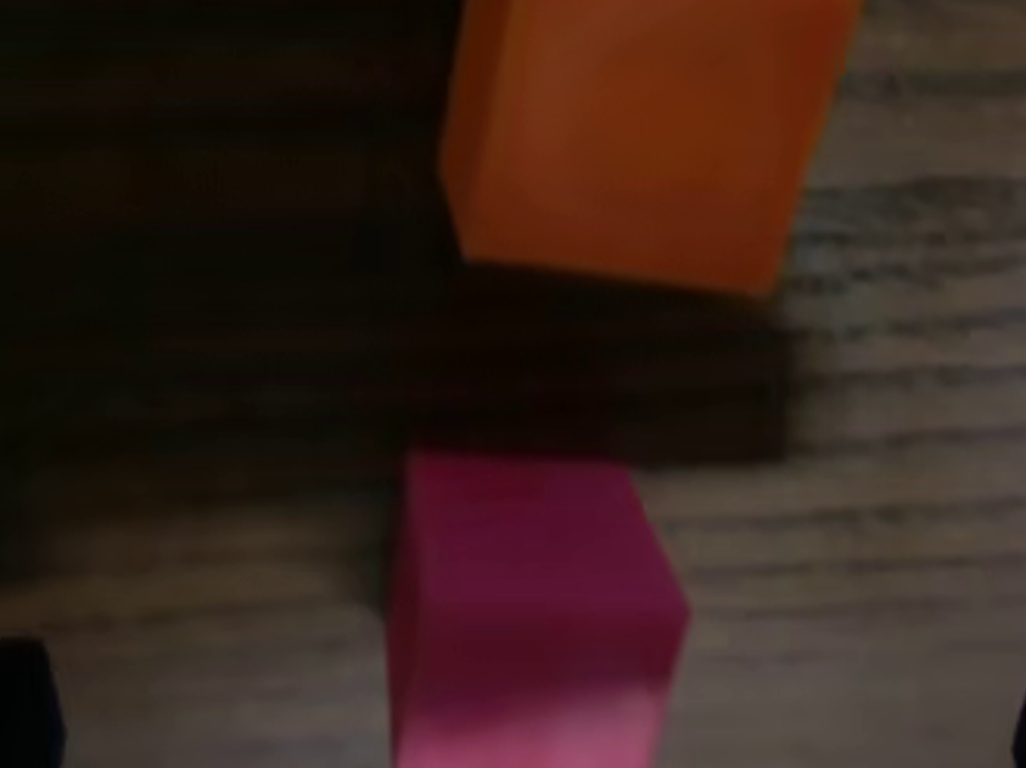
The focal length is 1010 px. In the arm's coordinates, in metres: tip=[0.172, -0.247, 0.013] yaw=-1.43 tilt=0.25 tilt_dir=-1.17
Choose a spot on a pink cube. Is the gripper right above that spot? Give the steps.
Pink cube: pixel (536, 604)
Going straight down, the gripper lands at: (527, 710)
Gap right in the image ≈ 0.001 m
Gap up in the image ≈ 0.013 m
Image right, in the arm's axes = (cos(yaw), sin(yaw)) = (cos(-1.43), sin(-1.43)) = (0.140, -0.990)
Image up, in the arm's axes = (-sin(yaw), cos(yaw)) = (0.990, 0.140)
Move = gap right × image right + gap up × image up = 0.001 × (0.140, -0.990) + 0.013 × (0.990, 0.140) = (0.013, 0.001) m
Target = tip + move = (0.172, -0.247) + (0.013, 0.001) = (0.185, -0.246) m
Length of the move = √(0.013² + 0.001²) = 0.013 m
Lined up (within 0.02 m)? 0.013 < 0.02, so yes
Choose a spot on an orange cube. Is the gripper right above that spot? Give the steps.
Orange cube: pixel (654, 41)
Going straight down, the gripper lands at: (527, 710)
Gap right in the image ≈ 0.010 m
Gap up in the image ≈ 0.062 m
Image right, in the arm's axes = (cos(yaw), sin(yaw)) = (cos(-1.43), sin(-1.43)) = (0.140, -0.990)
Image up, in the arm's axes = (-sin(yaw), cos(yaw)) = (0.990, 0.140)
Move = gap right × image right + gap up × image up = 0.010 × (0.140, -0.990) + 0.062 × (0.990, 0.140) = (0.063, -0.001) m
Target = tip + move = (0.172, -0.247) + (0.063, -0.001) = (0.235, -0.248) m
Length of the move = √(0.063² + (-0.001)²) = 0.063 m
Lined up (within 0.02 m)? 0.063 ≥ 0.02, so no
